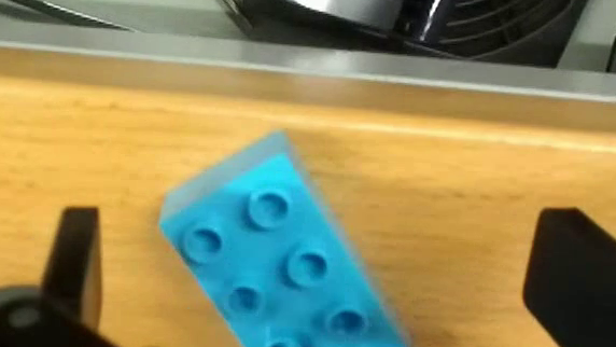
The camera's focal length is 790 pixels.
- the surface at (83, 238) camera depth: 13.7 centimeters.
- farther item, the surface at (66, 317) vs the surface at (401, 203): The surface at (401, 203).
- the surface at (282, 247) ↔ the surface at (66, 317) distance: 7.4 centimeters.
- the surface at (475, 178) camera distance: 19.2 centimeters.
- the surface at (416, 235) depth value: 19.6 centimeters.
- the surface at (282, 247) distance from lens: 17.8 centimeters.
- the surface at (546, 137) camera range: 19.1 centimeters.
